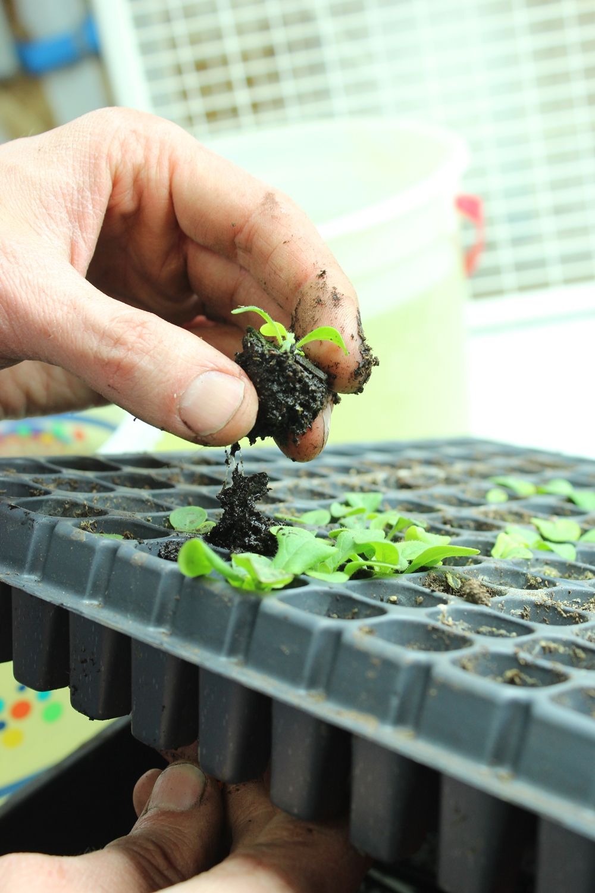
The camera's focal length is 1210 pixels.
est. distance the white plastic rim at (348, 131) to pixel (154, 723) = 90 cm.
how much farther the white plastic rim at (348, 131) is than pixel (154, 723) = 75 cm.
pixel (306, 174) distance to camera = 140 cm.
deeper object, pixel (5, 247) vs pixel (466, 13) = Pixel (466, 13).
